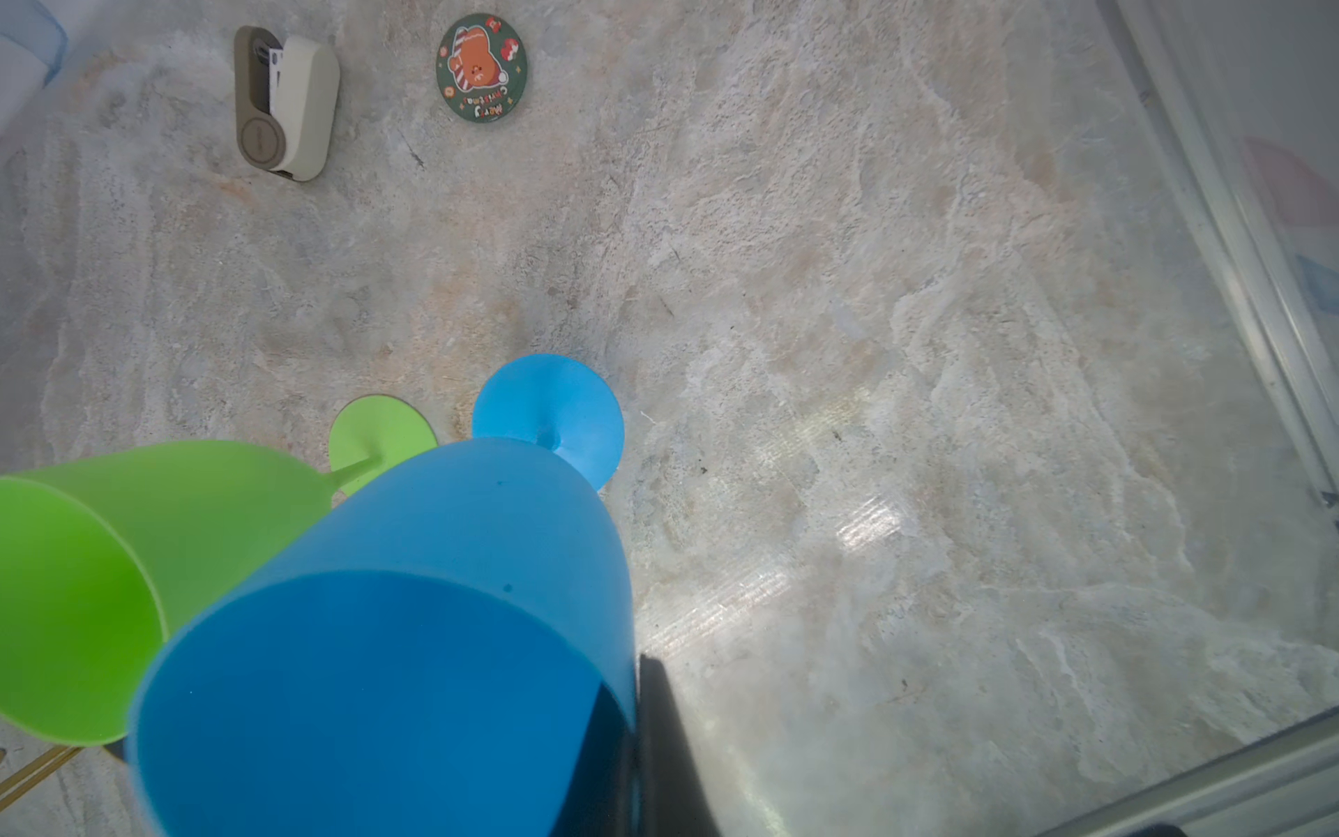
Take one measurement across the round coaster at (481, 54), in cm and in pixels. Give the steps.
True size ≈ 4.9 cm
Edges: (438, 53), (526, 82)
Size in the image = √((526 − 438)² + (82 − 53)²) = 93 px
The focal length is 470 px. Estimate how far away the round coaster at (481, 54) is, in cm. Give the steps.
Depth = focal length × true size ÷ size in the image = 470 × 4.9 ÷ 93 = 24.8 cm
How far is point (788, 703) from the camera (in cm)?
30.6
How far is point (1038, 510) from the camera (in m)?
0.268
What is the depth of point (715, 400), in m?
0.274
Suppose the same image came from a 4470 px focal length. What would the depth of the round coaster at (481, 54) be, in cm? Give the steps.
Depth = focal length × true size ÷ size in the image = 4470 × 4.9 ÷ 93 = 235.5 cm
